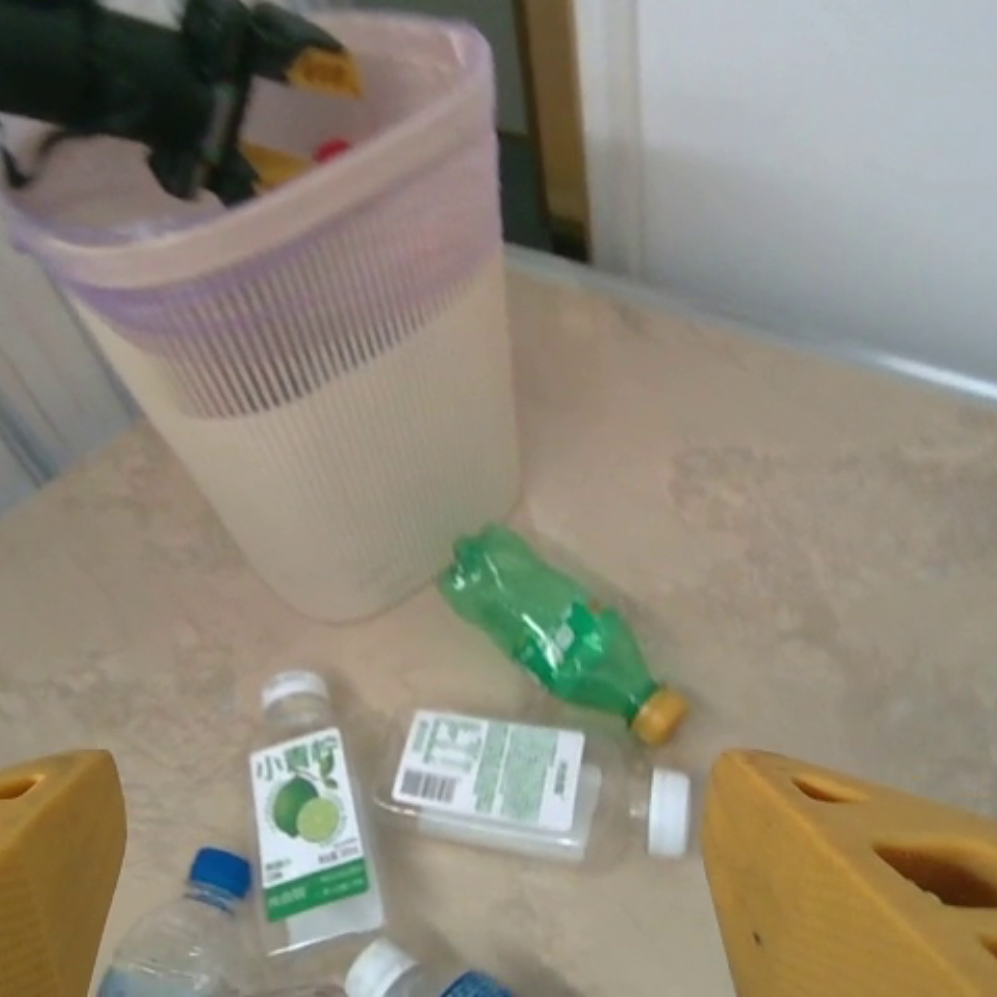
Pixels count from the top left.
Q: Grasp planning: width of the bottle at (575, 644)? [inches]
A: 2.2 inches or so.
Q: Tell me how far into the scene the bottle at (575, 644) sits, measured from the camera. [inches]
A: 17.7 inches.
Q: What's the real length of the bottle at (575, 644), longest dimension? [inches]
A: 6.3 inches end to end.
